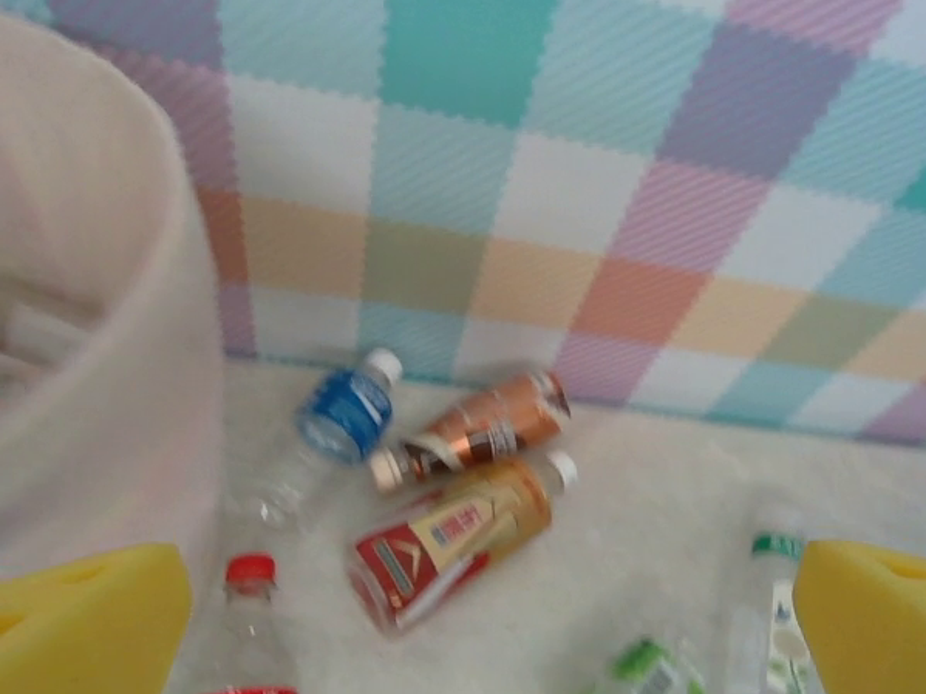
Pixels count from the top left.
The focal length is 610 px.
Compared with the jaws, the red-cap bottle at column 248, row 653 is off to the left.
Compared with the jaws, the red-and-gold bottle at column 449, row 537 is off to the left.
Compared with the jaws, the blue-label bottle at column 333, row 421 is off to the left.
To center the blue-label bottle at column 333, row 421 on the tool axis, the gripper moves 11.0 centimetres to the left and 16.9 centimetres down.
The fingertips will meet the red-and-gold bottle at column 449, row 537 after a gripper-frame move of 2.4 centimetres to the left, 21.6 centimetres down and 23.5 centimetres forward.
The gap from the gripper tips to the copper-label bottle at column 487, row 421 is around 38.2 centimetres.
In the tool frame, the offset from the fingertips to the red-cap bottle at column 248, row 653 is 13.9 centimetres to the left, 24.2 centimetres down and 16.8 centimetres forward.
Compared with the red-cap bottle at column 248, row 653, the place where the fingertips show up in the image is higher.
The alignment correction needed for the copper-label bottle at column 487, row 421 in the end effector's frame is 0.2 centimetres to the right and 18.9 centimetres down.
